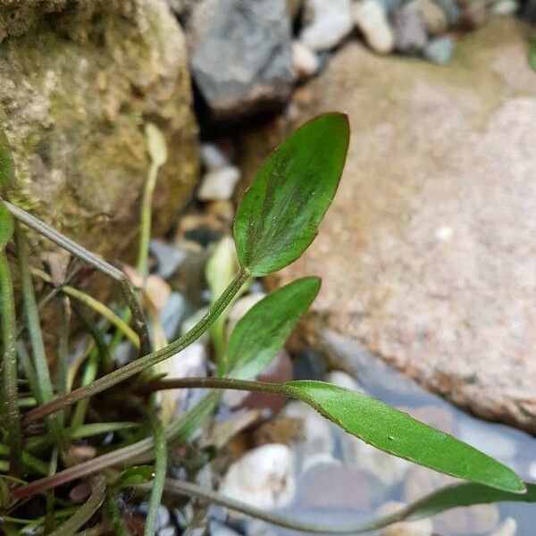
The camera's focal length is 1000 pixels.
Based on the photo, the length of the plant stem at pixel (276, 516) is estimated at 6 cm.
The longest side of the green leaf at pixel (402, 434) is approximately 5 cm.
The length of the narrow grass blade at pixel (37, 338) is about 5 cm.
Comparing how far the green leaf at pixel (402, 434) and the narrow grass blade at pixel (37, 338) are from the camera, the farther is the narrow grass blade.
